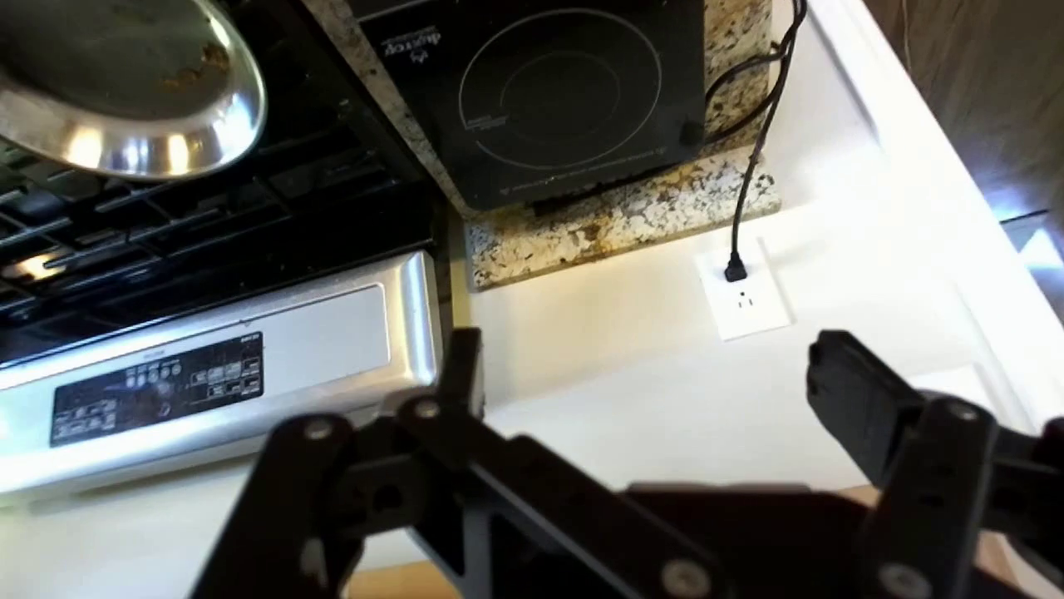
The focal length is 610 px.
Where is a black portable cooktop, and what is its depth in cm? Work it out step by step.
Position in the image: (552, 90)
Edges: (409, 105), (703, 101)
Size in the image = √((703 - 409)² + (105 - 101)²) = 294 px
Real size ≈ 29.3 cm
Distance from the camera = focal length · real size / size in the image = 610 · 29.3 / 294 = 60.8 cm
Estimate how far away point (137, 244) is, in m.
0.731
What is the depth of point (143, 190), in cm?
64.1
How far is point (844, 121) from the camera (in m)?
0.828
